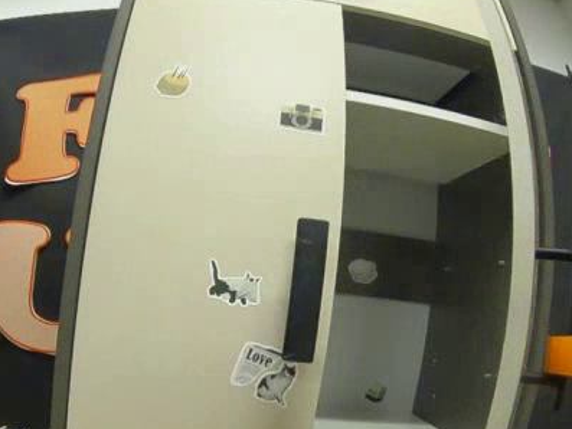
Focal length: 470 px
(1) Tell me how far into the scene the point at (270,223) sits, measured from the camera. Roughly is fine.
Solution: Approx. 18 in
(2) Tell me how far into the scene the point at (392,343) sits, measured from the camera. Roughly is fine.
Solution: Approx. 29 in
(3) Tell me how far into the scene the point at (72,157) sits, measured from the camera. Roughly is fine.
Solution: Approx. 37 in
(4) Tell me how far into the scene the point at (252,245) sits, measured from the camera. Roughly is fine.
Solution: Approx. 18 in
